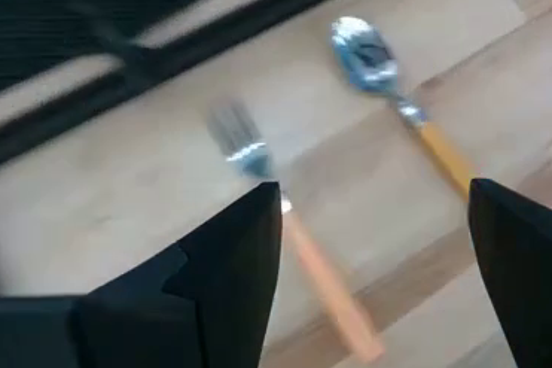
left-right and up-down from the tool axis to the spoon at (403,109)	Right: 4 centimetres / down: 6 centimetres.
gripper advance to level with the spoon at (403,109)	25 centimetres.
